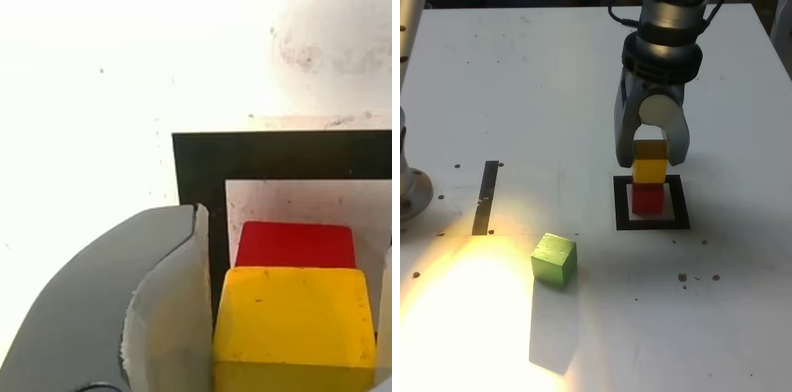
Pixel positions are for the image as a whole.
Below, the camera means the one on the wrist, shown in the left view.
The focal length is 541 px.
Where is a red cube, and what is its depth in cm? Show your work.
Position in the image: (294, 243)
Edges: (239, 244), (354, 245)
Span in pixels = √((354 - 239)² + (245 - 244)²) = 115 px
Physical span ≈ 4.1 cm
Depth = focal length × physical span / span in pixels = 541 × 4.1 / 115 = 19.3 cm
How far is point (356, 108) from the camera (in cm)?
17.7
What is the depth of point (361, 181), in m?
0.19
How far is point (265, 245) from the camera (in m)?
0.19
